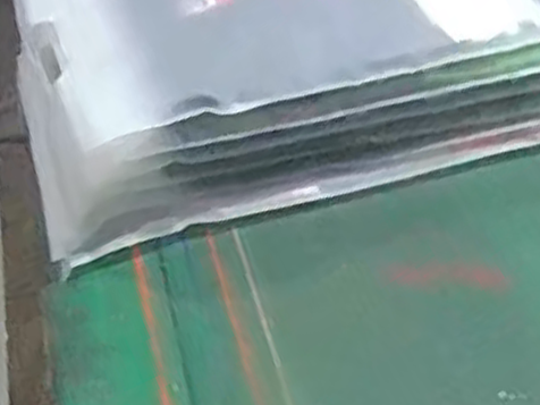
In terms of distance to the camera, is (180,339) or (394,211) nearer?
(180,339)

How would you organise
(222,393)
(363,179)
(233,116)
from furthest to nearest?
(363,179), (233,116), (222,393)

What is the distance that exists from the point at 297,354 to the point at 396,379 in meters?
0.055

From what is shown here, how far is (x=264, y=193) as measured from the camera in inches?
22.34

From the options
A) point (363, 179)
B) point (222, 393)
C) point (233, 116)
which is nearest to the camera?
point (222, 393)

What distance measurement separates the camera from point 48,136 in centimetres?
57.3

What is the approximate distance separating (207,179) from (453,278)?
0.159 metres

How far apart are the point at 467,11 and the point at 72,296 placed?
0.315 meters

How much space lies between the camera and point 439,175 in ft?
1.988

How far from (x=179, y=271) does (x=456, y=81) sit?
0.710ft

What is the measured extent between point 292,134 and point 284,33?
0.236ft

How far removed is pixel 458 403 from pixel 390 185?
0.165 meters

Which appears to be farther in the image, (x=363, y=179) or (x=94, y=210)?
(x=363, y=179)

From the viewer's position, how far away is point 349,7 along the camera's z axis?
0.596 m

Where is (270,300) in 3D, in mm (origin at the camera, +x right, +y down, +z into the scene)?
(0, 57, 531)

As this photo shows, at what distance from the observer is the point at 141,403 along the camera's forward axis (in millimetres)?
475

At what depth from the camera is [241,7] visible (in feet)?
1.952

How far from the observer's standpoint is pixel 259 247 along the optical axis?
1.835 feet

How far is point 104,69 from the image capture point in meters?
0.542

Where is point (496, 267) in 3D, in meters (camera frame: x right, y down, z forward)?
(0.135, 0.038, 0.548)

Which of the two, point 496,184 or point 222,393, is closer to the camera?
point 222,393

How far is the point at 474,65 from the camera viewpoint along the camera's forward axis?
584 mm

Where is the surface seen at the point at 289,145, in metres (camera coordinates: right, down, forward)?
(0.012, -0.035, 0.559)
